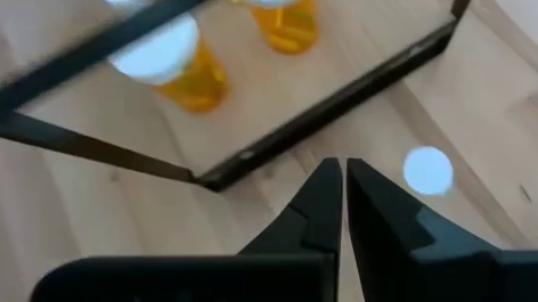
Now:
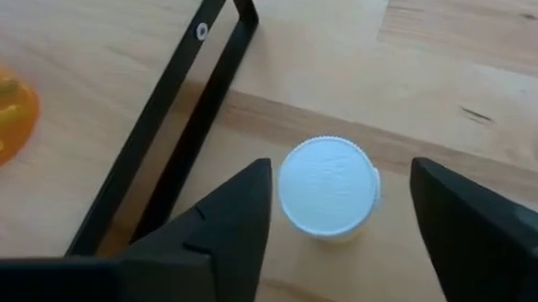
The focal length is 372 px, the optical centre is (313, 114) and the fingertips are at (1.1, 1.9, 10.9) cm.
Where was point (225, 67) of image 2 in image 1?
[407, 67]
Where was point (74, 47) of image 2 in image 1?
[348, 15]
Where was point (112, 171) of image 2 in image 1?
[333, 92]
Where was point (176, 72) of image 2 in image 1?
[388, 63]
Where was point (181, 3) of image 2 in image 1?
[413, 27]
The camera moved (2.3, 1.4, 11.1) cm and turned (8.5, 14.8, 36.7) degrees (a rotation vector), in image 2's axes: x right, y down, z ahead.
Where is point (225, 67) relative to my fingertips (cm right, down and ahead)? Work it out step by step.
Match in image 1: (407, 67)
Lens distortion: small
With the camera's turn undone = (407, 67) rotated by (-8.5, -14.8, -36.7) degrees = (287, 104)
Disparity in x = 287 - 225 = 62 px
Pixels from centre = 287 - 313 = -26 px
Depth = (focal length * move right - pixels from centre * move ahead) / disparity = (372 * 2.3 - (-26) * 11.1) / 62 = (855.6 - (-288.6)) / 62 = 1144.2 / 62 = 18.5 cm
Right of the camera = (x - centre x) * depth / focal length = (225 - 313) * 18.5 / 372 = -4.4 cm
Down from the camera = (y - centre y) * depth / focal length = (67 - 114) * 18.5 / 372 = -2.3 cm
Offset = (right, down, depth) - fingertips = (-4.4, -2.3, 18.5) - (1.1, 1.9, 10.9) = (-5.5, -4.2, 7.6) cm
Is that point where the fingertips would close? no
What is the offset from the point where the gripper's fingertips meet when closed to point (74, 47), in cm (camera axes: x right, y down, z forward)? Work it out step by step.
Match in image 1: (348, 15)
Lens distortion: small
With the camera's turn undone = (348, 15) rotated by (-8.5, -14.8, -36.7) degrees = (208, 96)
Disparity in x = 208 - 74 = 134 px
Pixels from centre = 208 - 313 = -105 px
Depth = (focal length * move right - pixels from centre * move ahead) / disparity = (372 * 2.3 - (-105) * 11.1) / 134 = (855.6 - (-1165.5)) / 134 = 2021.1 / 134 = 15.1 cm
Right of the camera = (x - centre x) * depth / focal length = (74 - 313) * 15.1 / 372 = -9.7 cm
Down from the camera = (y - centre y) * depth / focal length = (47 - 114) * 15.1 / 372 = -2.7 cm
Offset = (right, down, depth) - fingertips = (-9.7, -2.7, 15.1) - (1.1, 1.9, 10.9) = (-10.8, -4.6, 4.2) cm
Is that point where the fingertips would close? no
